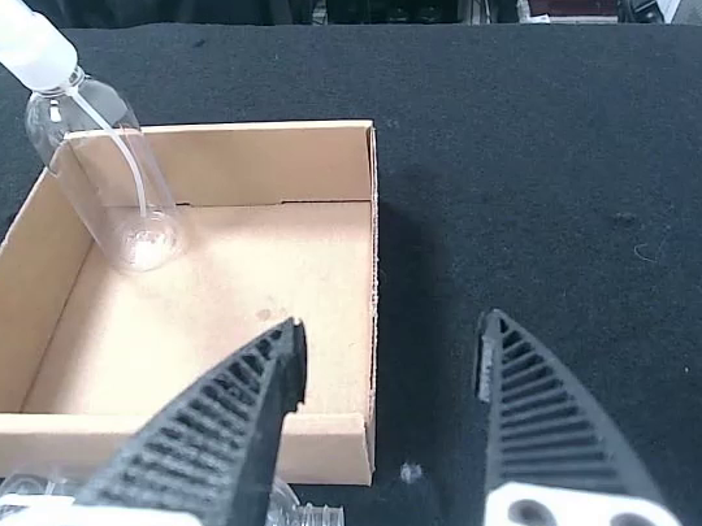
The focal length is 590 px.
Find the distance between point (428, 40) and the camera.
About 36.7 cm

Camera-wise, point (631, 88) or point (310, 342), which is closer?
Point (310, 342)

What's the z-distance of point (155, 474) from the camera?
About 8.7 cm

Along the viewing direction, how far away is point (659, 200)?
About 27.8 cm

